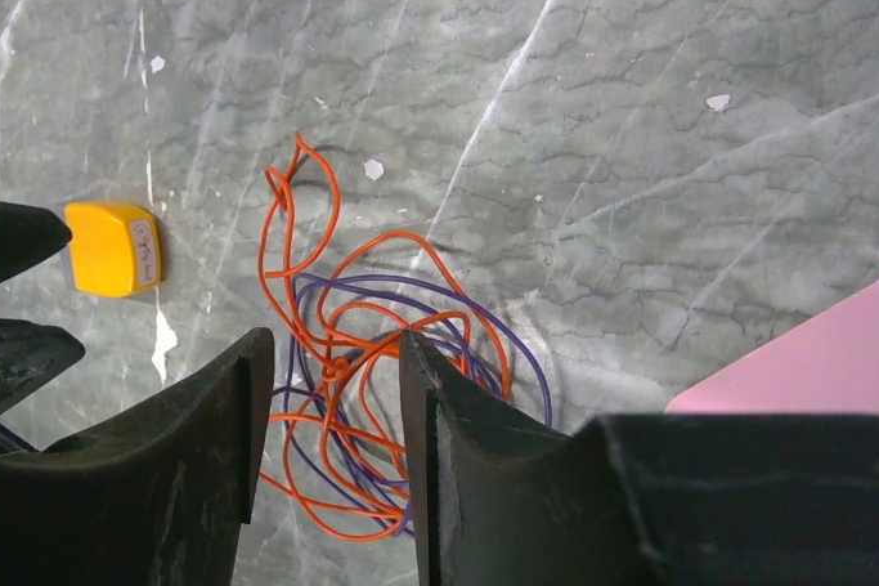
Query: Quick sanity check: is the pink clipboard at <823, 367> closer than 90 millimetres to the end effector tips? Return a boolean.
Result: false
